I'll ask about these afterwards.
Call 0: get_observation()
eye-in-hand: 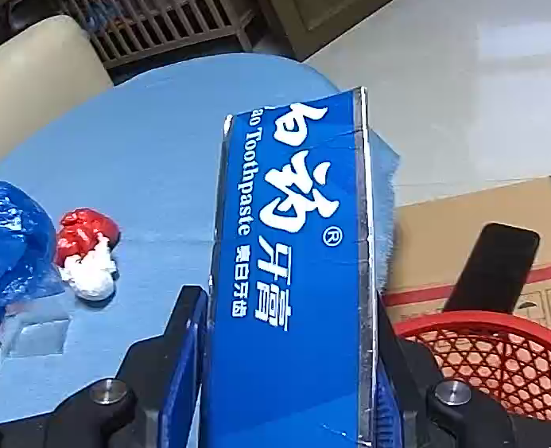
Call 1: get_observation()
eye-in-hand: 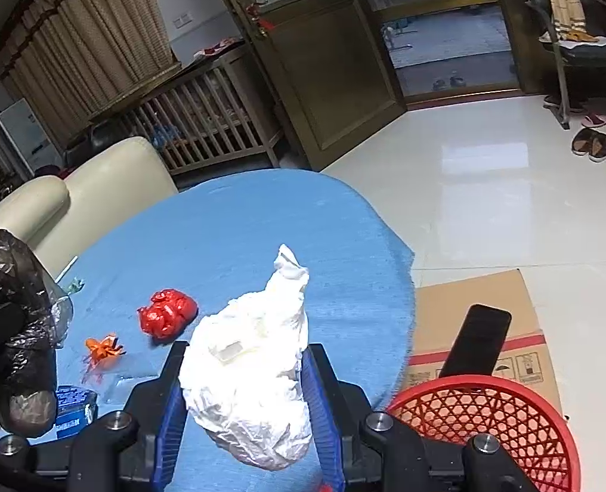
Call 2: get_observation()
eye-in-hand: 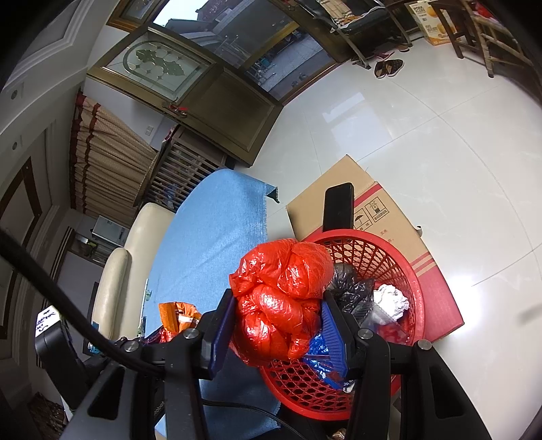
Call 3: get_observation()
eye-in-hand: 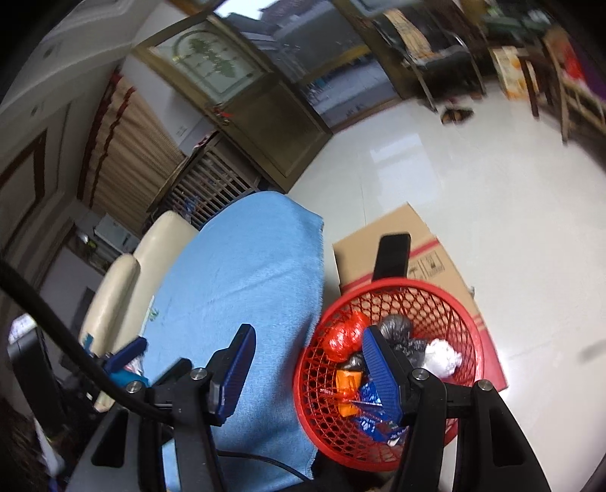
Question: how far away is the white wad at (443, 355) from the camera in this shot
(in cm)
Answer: 25.9 centimeters.

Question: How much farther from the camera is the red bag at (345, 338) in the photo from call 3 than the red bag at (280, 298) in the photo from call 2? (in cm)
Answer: 20.5 centimeters.

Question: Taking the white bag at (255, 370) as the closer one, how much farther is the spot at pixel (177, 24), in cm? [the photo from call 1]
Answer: 236.7 centimeters.

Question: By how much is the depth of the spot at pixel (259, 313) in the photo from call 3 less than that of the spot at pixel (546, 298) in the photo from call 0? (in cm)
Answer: 8.0 centimeters.

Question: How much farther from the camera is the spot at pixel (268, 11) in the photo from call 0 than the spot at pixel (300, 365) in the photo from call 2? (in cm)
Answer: 176.5 centimeters.

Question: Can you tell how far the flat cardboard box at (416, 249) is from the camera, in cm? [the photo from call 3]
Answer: 45.6 centimeters.

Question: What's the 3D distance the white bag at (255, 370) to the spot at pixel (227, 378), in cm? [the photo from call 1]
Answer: 0.9 centimeters.

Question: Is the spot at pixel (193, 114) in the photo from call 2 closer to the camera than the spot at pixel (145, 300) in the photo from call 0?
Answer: No.

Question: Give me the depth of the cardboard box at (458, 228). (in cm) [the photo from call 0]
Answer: 56.5 centimeters.

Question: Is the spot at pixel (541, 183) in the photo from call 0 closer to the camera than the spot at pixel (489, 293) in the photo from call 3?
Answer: Yes.

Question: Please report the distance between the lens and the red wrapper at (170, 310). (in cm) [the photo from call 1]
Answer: 45.4 centimeters.

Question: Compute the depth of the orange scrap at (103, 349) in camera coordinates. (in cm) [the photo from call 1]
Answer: 47.6 centimeters.

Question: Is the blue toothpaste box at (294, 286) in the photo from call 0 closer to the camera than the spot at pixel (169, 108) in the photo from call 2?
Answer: Yes.

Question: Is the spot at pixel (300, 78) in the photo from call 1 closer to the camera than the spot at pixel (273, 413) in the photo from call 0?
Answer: No.

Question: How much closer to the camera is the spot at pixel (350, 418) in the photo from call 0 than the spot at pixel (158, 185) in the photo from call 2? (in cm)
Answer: 225.8 centimeters.

